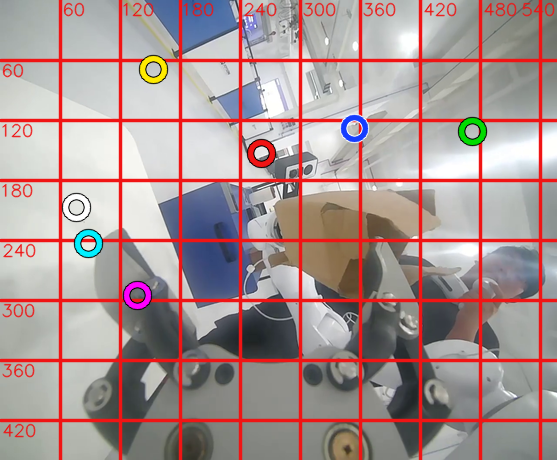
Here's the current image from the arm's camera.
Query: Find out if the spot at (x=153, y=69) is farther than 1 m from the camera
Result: yep
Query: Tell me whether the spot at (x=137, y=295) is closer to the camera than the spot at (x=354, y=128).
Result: yep
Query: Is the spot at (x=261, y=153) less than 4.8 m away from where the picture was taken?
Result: nope
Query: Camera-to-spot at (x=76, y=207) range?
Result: 0.35 m
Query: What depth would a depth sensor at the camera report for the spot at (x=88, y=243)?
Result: 0.35 m
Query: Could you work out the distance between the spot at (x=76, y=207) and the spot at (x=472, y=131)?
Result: 6.47 m
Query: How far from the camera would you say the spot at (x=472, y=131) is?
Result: 4.22 m
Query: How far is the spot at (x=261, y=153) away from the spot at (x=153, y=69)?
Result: 4.60 m
